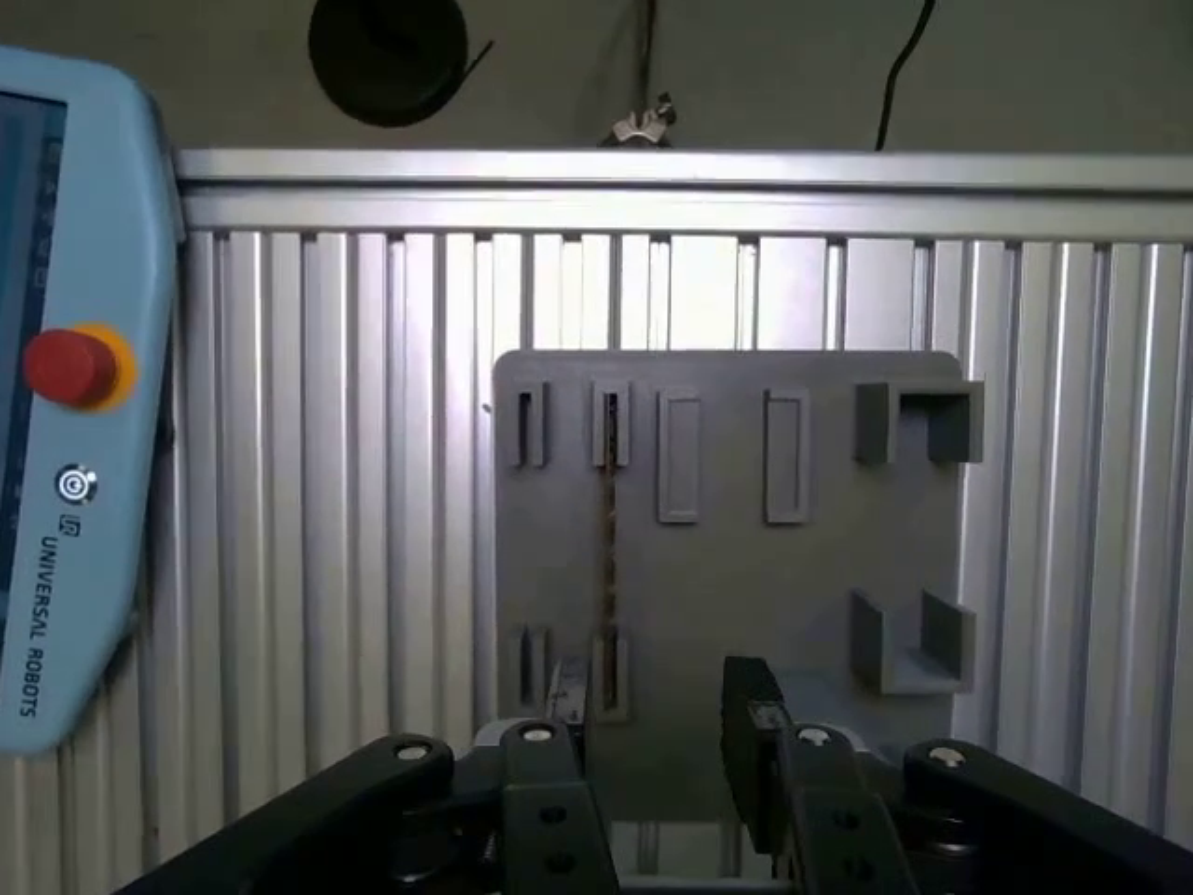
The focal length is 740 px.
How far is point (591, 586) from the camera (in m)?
0.330
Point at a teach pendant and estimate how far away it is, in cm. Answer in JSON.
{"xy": [66, 411], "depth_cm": 30.3}
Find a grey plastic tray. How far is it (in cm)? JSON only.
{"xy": [822, 541], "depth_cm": 32.9}
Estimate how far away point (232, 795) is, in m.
0.347
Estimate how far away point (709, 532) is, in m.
0.328
